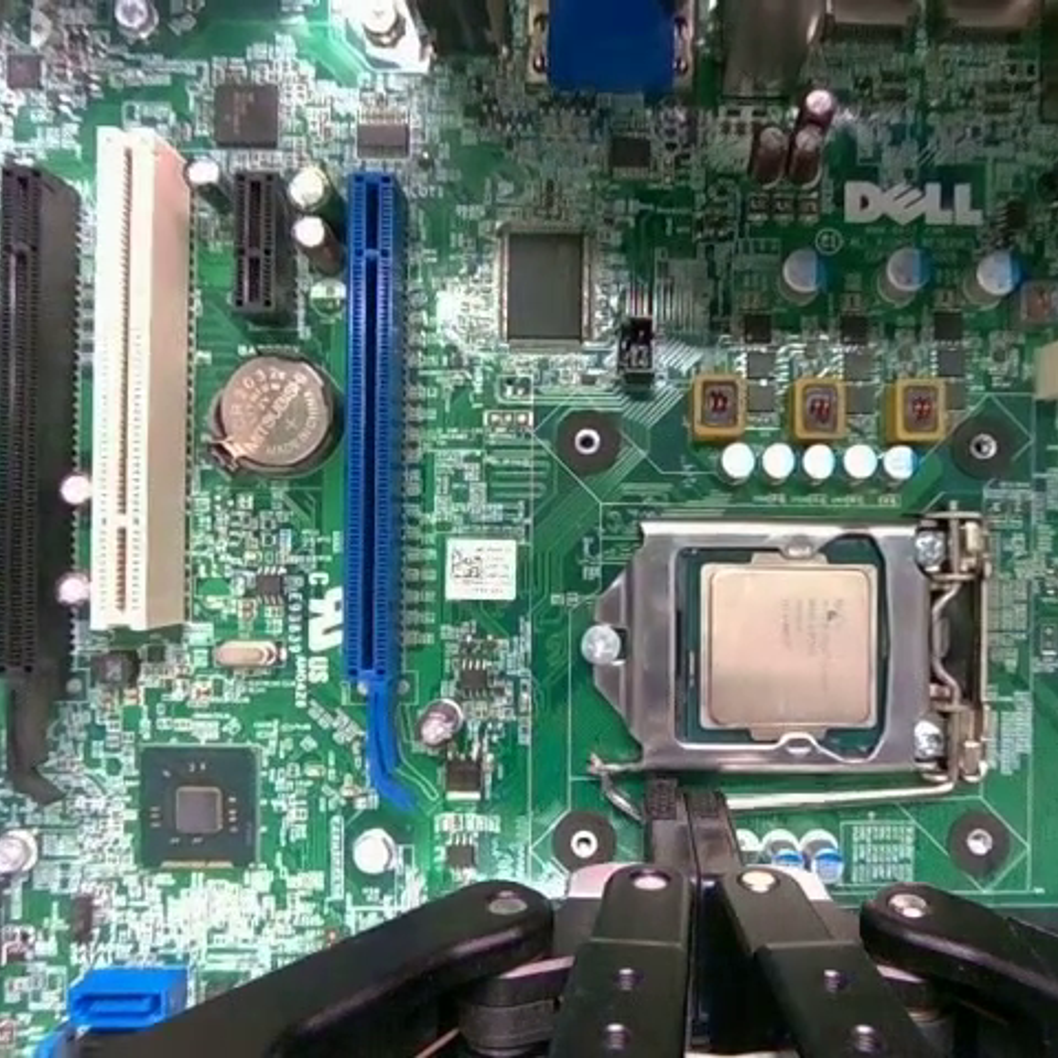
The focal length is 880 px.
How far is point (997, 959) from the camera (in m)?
0.094
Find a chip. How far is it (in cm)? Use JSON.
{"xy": [787, 644], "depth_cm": 16.0}
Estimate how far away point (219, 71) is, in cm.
16.3
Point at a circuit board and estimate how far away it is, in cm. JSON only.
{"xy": [494, 660], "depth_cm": 16.4}
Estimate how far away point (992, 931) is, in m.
0.102
